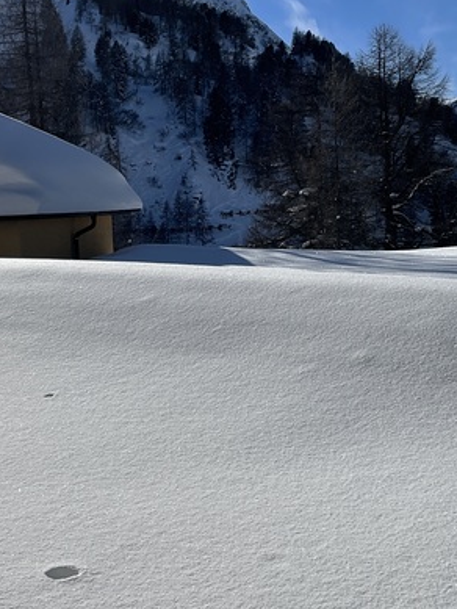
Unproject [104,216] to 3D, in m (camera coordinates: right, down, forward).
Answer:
(-2.33, -1.66, 13.82)

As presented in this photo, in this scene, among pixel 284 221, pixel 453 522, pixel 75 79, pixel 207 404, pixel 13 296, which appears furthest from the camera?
pixel 75 79

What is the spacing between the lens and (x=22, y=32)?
23.9 meters

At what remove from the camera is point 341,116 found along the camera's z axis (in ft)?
76.4

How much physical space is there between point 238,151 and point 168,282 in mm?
72026

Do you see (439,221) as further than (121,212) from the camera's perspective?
Yes

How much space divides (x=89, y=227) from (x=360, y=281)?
28.3ft

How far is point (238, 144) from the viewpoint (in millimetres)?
75703

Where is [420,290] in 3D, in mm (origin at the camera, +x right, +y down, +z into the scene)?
(1255, -102, 4944)

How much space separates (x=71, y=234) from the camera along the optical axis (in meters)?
12.8

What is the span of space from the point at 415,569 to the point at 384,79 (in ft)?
76.7

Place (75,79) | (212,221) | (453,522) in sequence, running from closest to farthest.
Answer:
(453,522), (75,79), (212,221)

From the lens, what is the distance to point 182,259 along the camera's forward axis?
12576 mm

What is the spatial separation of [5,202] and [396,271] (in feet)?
20.2

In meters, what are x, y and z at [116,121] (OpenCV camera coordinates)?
(-11.69, -19.19, 76.34)

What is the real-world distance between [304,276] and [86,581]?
373 cm

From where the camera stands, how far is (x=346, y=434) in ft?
10.6

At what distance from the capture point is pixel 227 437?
314 centimetres

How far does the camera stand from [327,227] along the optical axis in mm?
23148

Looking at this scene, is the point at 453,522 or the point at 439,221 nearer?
the point at 453,522

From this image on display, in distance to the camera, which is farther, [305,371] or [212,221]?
[212,221]

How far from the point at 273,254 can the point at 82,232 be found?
350cm

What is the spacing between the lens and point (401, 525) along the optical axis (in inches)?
95.5
